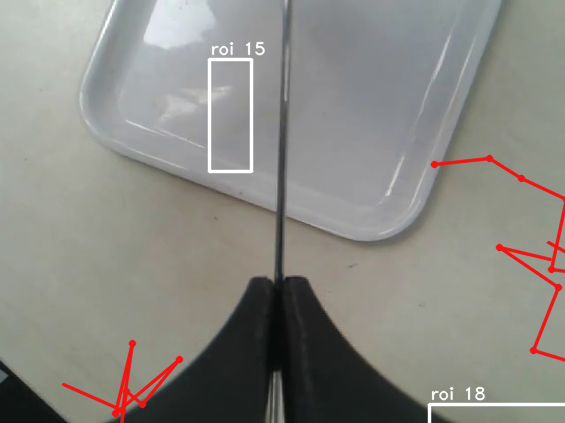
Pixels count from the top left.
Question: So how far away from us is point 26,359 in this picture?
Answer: 23.6 centimetres

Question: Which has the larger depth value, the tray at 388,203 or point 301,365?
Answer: the tray at 388,203

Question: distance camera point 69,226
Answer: 23.9 centimetres

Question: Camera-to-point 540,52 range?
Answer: 21.8 centimetres

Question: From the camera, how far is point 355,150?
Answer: 22.4 centimetres

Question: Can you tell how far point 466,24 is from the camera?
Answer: 22.2 centimetres

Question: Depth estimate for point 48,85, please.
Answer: 24.7 centimetres

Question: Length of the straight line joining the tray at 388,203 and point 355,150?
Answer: 3.2 centimetres

